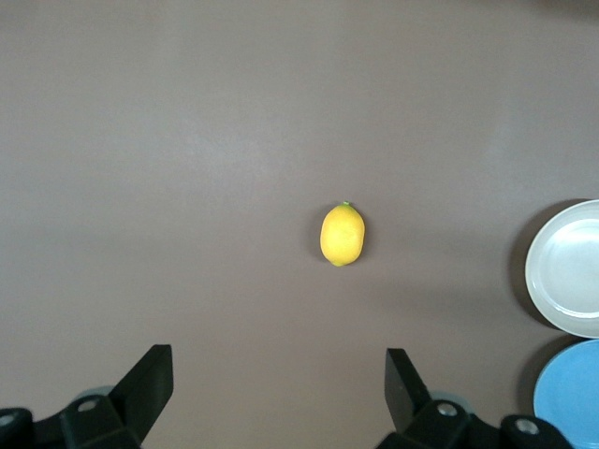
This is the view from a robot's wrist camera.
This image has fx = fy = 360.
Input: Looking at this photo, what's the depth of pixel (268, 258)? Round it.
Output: about 58 centimeters
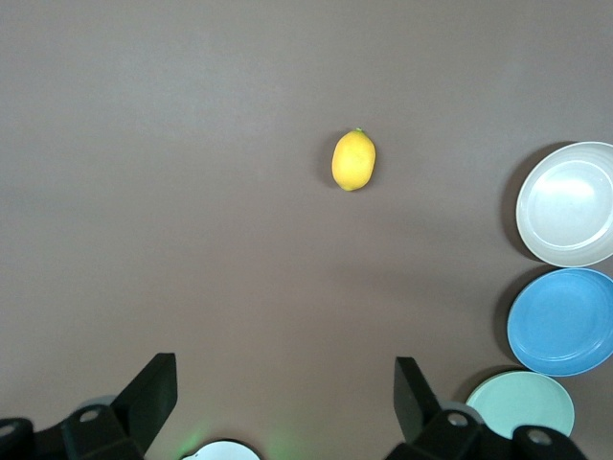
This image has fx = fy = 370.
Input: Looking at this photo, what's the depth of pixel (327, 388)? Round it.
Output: about 68 centimeters
